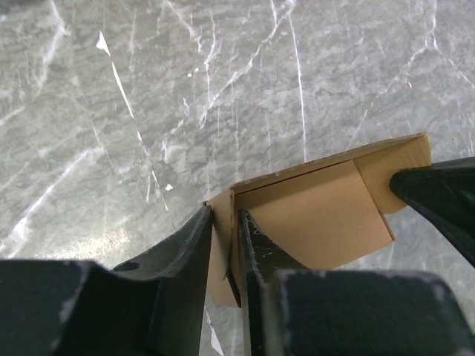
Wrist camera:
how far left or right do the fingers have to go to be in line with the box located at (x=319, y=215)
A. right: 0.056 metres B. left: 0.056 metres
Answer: A
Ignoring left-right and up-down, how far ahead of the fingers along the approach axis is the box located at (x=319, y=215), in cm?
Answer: 1.5 centimetres
